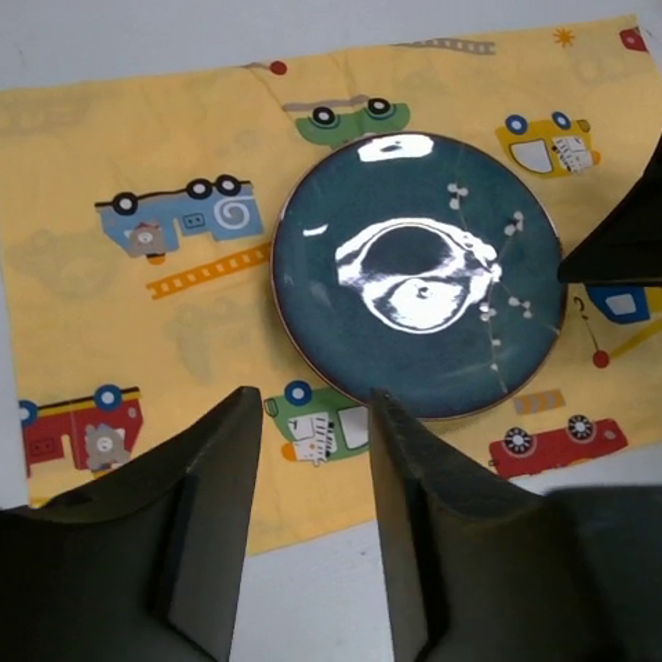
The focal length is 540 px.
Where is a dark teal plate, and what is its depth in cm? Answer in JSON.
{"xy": [418, 290], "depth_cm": 39.6}
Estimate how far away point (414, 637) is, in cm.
7.4
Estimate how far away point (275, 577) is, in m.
0.349
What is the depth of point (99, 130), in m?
0.404
